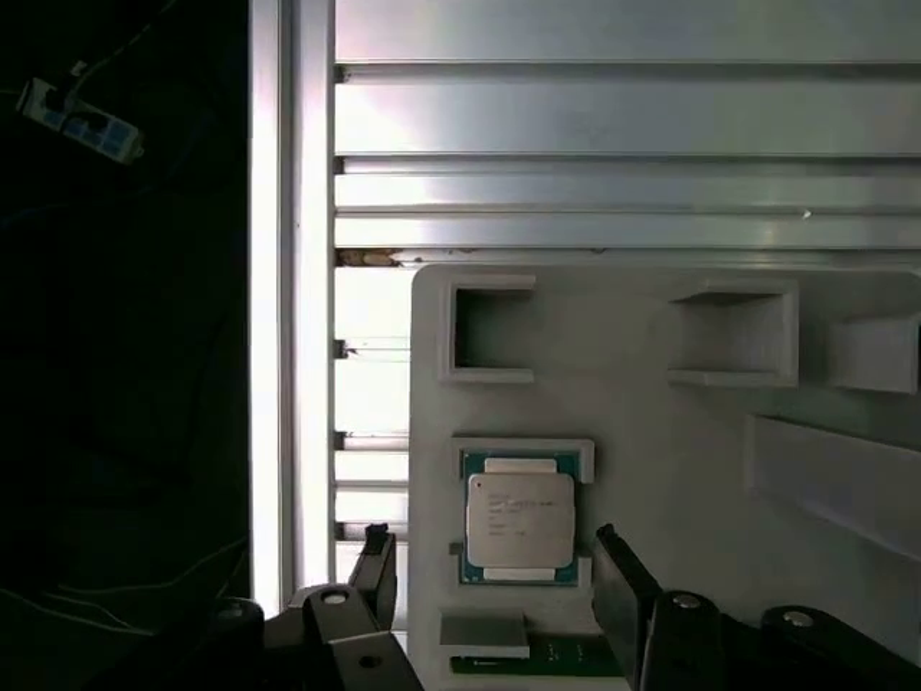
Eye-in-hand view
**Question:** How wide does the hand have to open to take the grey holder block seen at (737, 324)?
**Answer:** 47 mm

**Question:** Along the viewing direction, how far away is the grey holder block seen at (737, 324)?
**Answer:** 233 mm

